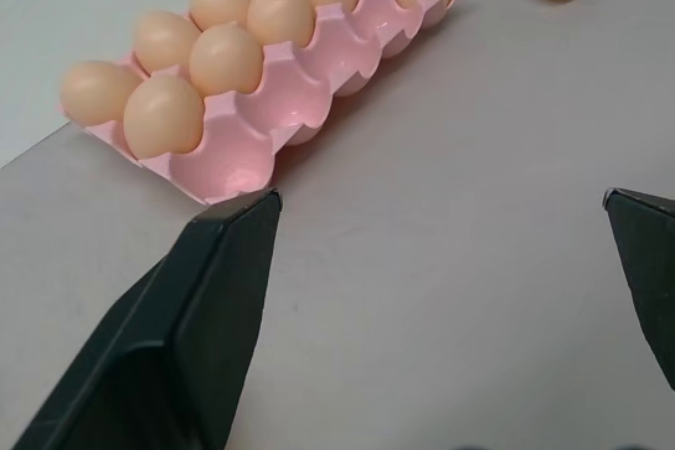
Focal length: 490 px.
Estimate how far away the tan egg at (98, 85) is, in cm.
27.4
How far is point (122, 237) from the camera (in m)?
0.249
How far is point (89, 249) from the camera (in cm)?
24.6
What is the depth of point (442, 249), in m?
0.229
